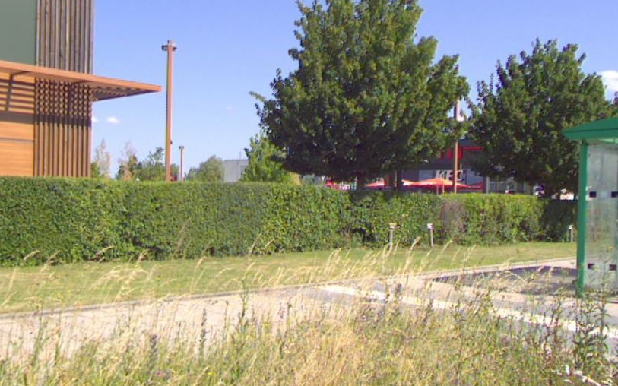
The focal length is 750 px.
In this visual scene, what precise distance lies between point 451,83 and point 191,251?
26.6 ft

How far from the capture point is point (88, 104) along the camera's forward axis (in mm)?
19138

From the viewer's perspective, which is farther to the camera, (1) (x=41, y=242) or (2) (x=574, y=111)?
(2) (x=574, y=111)

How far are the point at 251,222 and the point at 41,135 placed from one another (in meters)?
6.44

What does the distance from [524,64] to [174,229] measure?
668 inches

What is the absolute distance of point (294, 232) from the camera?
16.3 meters

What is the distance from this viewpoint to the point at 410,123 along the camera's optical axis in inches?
676

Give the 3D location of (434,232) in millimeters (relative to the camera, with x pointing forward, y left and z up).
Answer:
(19069, -3028, -956)

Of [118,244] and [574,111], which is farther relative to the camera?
[574,111]

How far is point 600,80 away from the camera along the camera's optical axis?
2540 centimetres

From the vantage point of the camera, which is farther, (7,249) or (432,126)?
(432,126)

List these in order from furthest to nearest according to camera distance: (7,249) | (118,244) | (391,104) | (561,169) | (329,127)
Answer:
(561,169)
(329,127)
(391,104)
(118,244)
(7,249)

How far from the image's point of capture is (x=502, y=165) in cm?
2618

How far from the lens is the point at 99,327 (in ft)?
23.5

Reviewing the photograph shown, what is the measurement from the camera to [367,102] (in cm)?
1734

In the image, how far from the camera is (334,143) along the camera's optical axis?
17.6 metres

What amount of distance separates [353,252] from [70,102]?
8168mm

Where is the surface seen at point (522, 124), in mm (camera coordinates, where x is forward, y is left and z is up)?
(25439, -6778, 2093)

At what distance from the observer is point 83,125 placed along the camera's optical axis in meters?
19.0

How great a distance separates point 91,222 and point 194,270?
204cm

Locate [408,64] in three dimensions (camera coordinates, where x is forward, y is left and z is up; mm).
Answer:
(18284, -2288, 2885)

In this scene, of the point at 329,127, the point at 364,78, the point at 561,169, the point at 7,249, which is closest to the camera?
the point at 7,249

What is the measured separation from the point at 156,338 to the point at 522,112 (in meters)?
20.4
